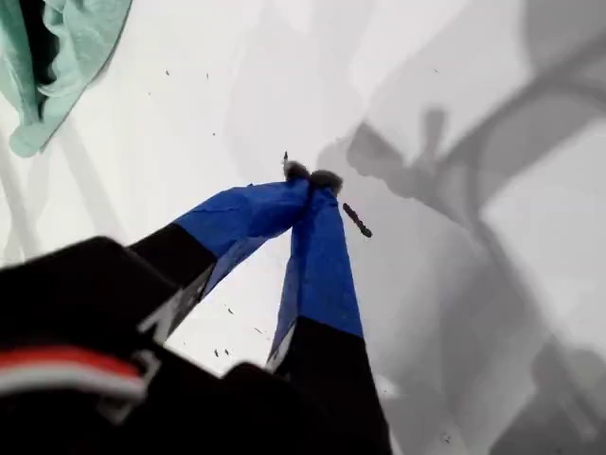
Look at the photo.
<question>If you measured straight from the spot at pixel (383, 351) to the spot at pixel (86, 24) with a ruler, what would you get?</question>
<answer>about 21.9cm</answer>
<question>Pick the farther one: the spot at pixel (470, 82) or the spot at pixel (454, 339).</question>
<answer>the spot at pixel (454, 339)</answer>
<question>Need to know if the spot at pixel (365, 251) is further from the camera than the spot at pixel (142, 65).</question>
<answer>no</answer>
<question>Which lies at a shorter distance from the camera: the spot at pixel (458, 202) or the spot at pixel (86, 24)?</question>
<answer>the spot at pixel (458, 202)</answer>
